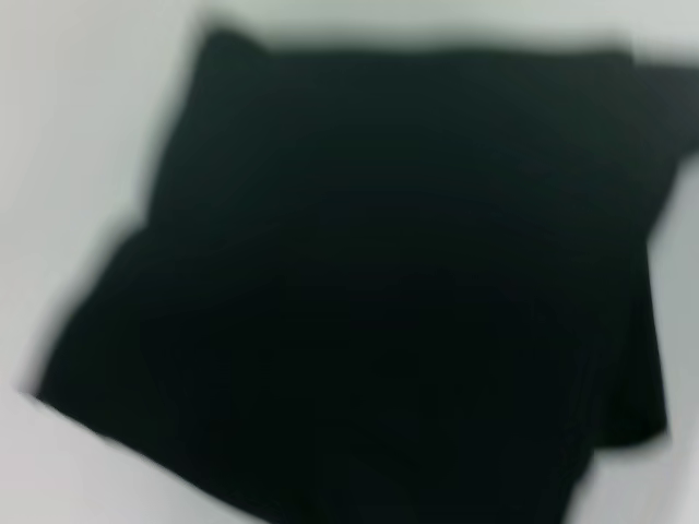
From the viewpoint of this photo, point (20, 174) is 0.43 meters away.
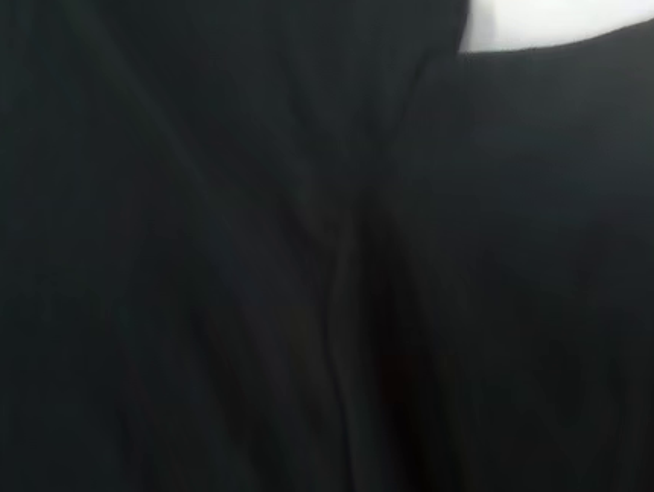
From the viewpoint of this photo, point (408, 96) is 0.28 meters away.
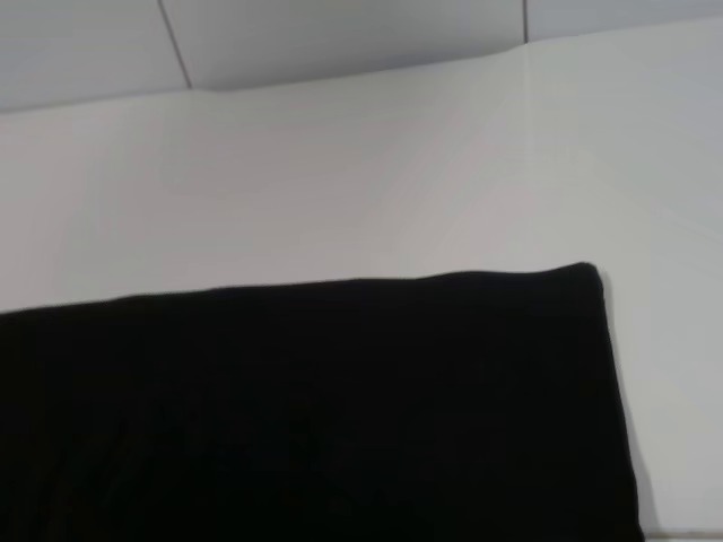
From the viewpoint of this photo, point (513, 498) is 0.31 meters away.
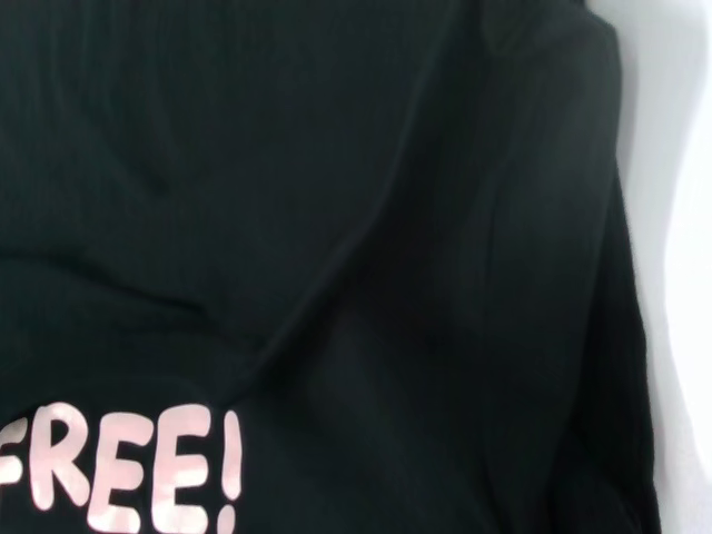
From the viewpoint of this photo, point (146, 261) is 0.40 meters away.
